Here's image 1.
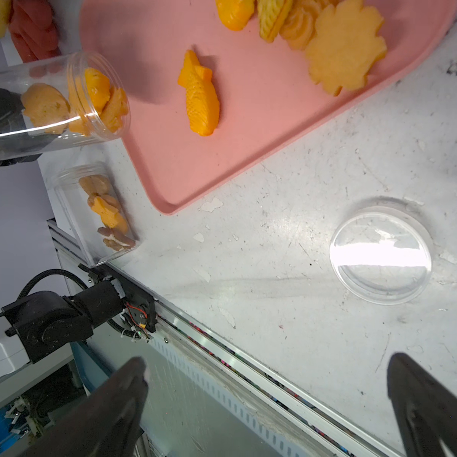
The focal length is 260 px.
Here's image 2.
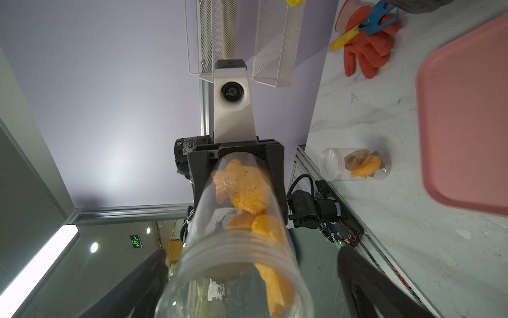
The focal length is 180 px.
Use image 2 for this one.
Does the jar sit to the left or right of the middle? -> Right
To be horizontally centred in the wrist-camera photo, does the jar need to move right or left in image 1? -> Right
